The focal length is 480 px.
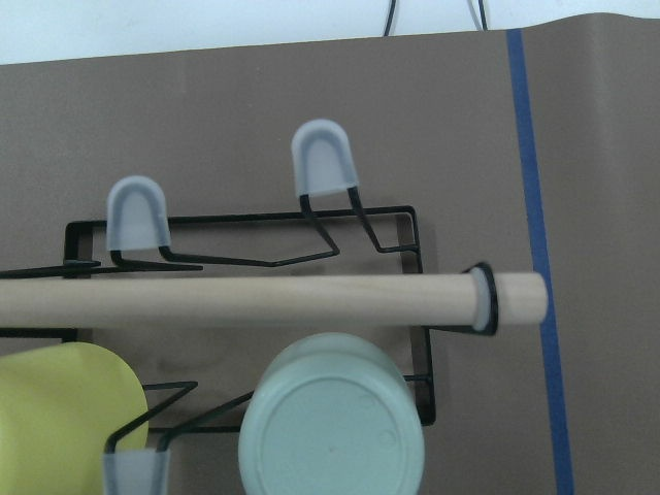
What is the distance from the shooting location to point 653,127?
0.314 metres

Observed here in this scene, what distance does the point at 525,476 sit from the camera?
0.286m

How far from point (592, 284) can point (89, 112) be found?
0.361 m

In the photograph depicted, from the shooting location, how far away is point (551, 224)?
1.014ft

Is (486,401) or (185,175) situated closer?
(486,401)

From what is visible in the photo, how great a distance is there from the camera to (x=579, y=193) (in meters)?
0.311

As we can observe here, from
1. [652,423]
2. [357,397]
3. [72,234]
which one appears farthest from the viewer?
[72,234]

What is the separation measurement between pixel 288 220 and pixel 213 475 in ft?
0.553

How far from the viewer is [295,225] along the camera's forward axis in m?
0.321

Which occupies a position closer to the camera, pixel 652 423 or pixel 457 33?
pixel 652 423

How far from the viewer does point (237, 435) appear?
301mm

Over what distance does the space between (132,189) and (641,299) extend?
0.299 m

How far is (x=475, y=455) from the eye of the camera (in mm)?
290

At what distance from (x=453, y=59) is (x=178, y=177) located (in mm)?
207

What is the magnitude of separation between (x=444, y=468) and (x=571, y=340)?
0.111 m

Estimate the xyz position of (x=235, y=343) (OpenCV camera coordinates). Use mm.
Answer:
(-60, 61, 307)

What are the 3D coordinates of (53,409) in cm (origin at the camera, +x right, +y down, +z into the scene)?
(-9.7, 5.6, 16.8)

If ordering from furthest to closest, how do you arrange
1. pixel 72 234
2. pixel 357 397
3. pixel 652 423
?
pixel 72 234 → pixel 652 423 → pixel 357 397

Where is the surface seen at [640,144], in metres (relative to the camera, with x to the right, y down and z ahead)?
(0.204, -0.069, 0.312)

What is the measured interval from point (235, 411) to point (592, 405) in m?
0.219

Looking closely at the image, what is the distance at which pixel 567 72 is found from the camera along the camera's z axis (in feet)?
1.060

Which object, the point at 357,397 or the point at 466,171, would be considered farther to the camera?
the point at 466,171

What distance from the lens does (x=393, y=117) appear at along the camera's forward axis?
327 mm
